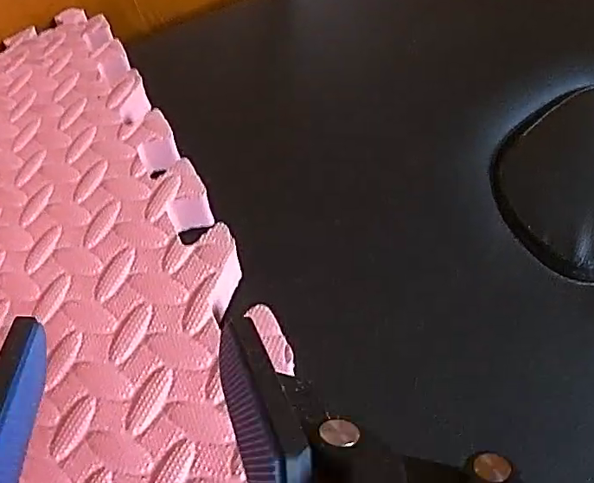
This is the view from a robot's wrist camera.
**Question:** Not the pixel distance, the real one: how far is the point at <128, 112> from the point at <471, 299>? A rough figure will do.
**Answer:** About 214 mm

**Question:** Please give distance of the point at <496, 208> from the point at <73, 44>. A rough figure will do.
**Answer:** About 300 mm

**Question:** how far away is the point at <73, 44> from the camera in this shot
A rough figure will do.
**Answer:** About 337 mm

